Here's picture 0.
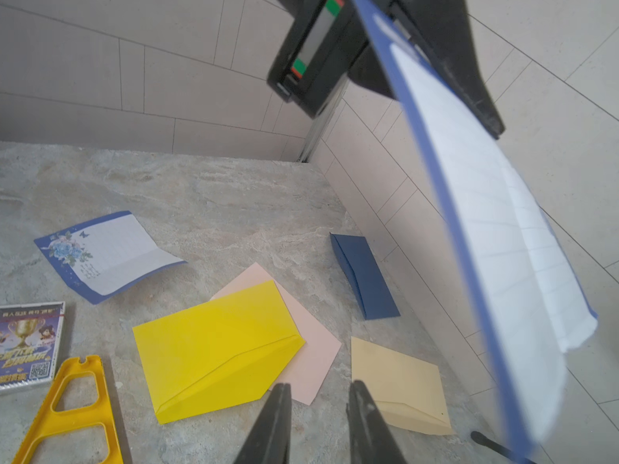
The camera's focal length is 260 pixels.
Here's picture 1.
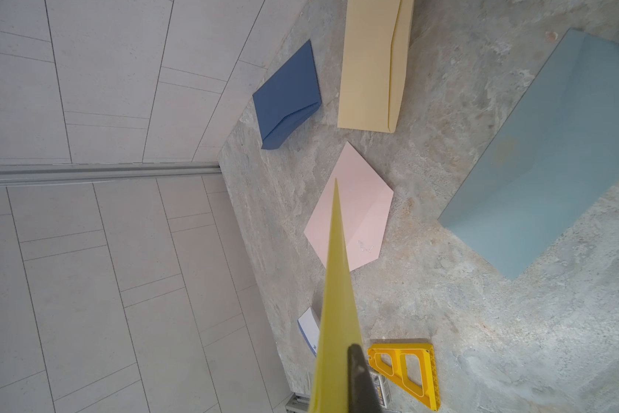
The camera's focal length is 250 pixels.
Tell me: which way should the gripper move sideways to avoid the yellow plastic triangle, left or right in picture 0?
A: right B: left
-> A
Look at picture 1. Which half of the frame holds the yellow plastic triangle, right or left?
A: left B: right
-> B
